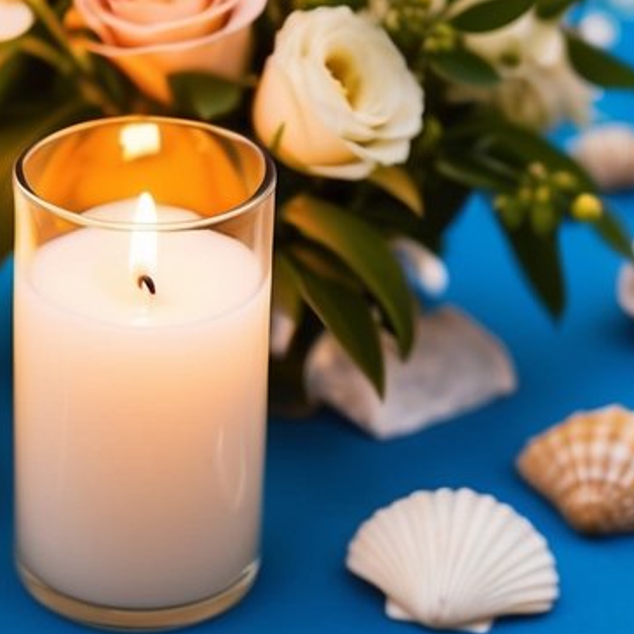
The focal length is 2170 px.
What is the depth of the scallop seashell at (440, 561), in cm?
96.8
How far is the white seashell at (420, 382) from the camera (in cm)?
112.1
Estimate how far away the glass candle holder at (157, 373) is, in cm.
92.4
